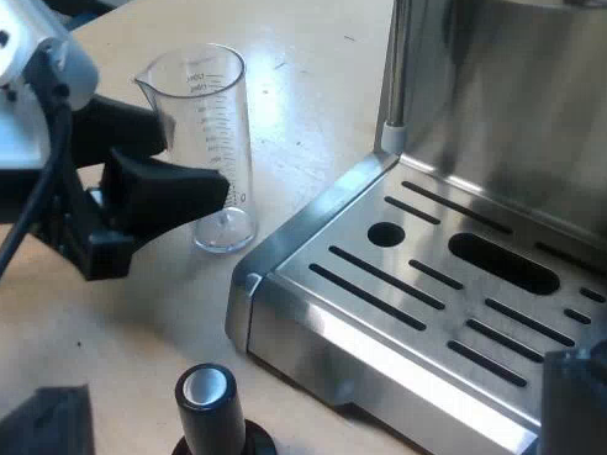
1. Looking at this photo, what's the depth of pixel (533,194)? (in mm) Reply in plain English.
Pixel (533,194) has a depth from the camera of 379 millimetres.
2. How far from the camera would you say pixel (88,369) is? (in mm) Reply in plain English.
The distance from the camera to pixel (88,369) comes out to 395 millimetres.
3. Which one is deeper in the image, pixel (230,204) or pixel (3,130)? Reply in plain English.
When pixel (3,130) and pixel (230,204) are compared by camera distance, the farther is pixel (230,204).
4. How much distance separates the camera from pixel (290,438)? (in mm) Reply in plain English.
Along the camera's viewing axis, pixel (290,438) is 358 millimetres out.
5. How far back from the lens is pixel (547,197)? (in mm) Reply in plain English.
In camera coordinates, pixel (547,197) has a depth of 374 millimetres.
